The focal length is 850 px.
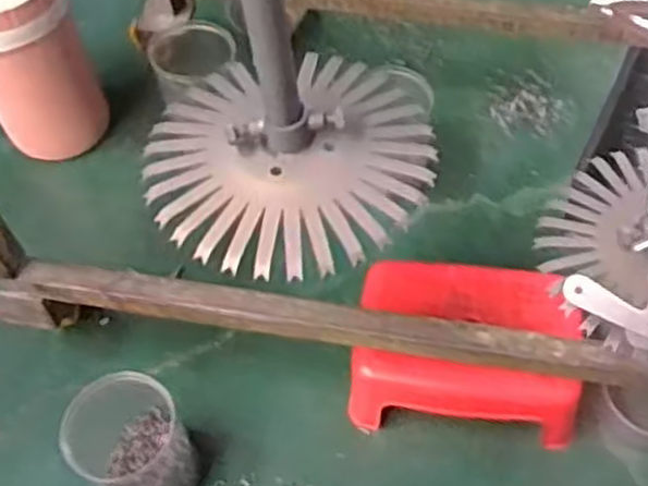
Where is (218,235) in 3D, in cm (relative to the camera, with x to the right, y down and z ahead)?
(-7.1, -0.4, 58.6)

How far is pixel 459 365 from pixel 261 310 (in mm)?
204

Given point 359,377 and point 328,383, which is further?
point 328,383

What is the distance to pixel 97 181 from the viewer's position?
3.983ft

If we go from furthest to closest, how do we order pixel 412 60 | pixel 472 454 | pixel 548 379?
pixel 412 60, pixel 472 454, pixel 548 379

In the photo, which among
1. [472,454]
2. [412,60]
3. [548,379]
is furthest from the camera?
[412,60]

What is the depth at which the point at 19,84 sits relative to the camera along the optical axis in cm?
106.4

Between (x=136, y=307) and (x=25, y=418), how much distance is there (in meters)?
0.207

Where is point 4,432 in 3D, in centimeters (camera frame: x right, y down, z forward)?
(-34.1, 20.4, 93.7)

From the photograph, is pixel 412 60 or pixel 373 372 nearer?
pixel 373 372

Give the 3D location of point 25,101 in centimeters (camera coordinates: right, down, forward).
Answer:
(-36.2, -17.1, 108.4)

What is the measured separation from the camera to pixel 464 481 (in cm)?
89.0

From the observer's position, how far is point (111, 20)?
1.647m

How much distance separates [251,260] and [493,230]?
58.0 centimetres

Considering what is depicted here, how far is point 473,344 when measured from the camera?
31.34 inches

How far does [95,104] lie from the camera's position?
1.153 m

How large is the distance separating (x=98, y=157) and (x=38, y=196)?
95 millimetres

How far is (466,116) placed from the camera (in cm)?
117.8

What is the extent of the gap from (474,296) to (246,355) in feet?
0.911

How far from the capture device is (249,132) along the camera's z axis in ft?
1.965

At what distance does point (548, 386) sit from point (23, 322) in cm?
55.0

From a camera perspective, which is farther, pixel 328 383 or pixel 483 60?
pixel 483 60

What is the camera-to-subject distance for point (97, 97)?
1155 mm
